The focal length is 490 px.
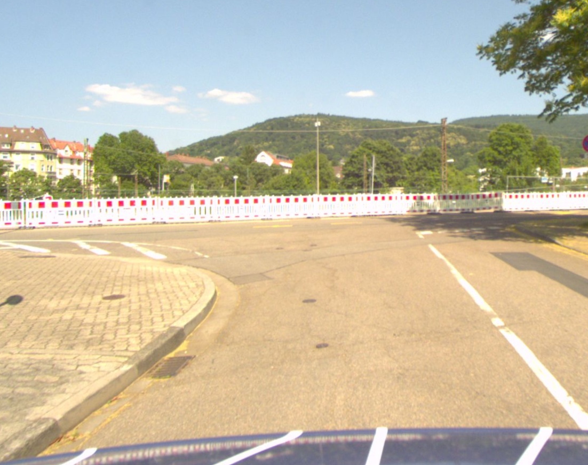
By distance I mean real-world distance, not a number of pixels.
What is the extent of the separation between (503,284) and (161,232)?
13428 millimetres

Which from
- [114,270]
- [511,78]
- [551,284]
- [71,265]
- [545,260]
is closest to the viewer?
[551,284]

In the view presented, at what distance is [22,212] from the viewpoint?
65.1ft

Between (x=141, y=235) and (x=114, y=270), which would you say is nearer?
(x=114, y=270)

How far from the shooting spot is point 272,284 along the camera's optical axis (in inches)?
345

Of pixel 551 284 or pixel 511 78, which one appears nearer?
pixel 551 284

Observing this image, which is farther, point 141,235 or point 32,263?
point 141,235

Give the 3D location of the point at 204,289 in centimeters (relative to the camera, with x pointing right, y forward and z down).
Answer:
(-132, 827, 88)

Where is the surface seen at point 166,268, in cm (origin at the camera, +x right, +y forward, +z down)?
(-266, 1155, 74)

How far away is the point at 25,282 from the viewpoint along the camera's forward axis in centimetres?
946

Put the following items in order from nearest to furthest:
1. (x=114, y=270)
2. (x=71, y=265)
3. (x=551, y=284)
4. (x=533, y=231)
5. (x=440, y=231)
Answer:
(x=551, y=284)
(x=114, y=270)
(x=71, y=265)
(x=533, y=231)
(x=440, y=231)

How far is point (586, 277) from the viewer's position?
8061mm

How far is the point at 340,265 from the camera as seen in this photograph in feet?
33.4

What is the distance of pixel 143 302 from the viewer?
752 cm

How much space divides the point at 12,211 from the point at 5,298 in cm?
1292

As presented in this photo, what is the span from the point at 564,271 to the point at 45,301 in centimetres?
867

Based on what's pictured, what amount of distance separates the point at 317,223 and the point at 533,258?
35.6 feet

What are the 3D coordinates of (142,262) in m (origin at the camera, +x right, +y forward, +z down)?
(-3.40, 12.49, 0.66)

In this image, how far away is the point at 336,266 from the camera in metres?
10.1

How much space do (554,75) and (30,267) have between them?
15.3 metres

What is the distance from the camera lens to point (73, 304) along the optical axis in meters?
7.53

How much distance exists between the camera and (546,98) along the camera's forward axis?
1517cm

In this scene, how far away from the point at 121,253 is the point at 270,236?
4.49m
